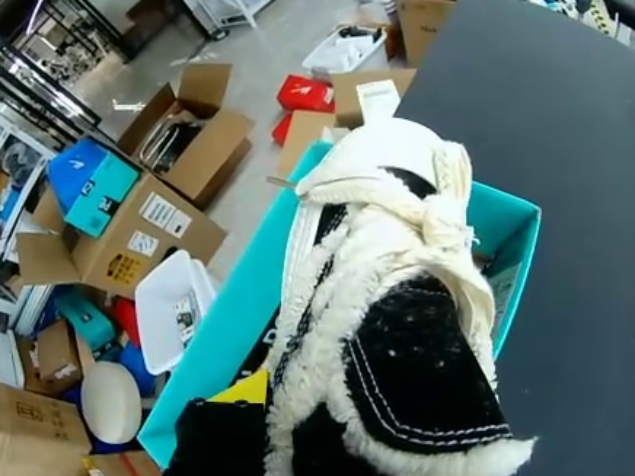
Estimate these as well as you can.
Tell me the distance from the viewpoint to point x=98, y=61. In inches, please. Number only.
120.3
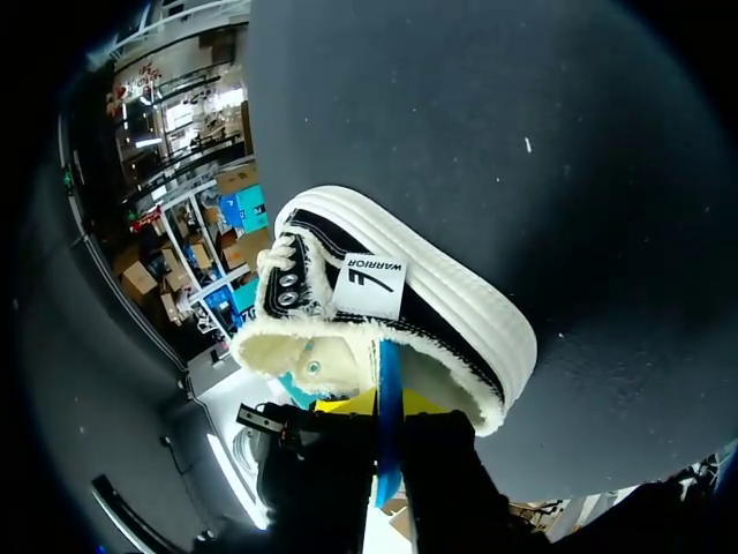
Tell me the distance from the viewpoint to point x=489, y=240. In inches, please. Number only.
4.4
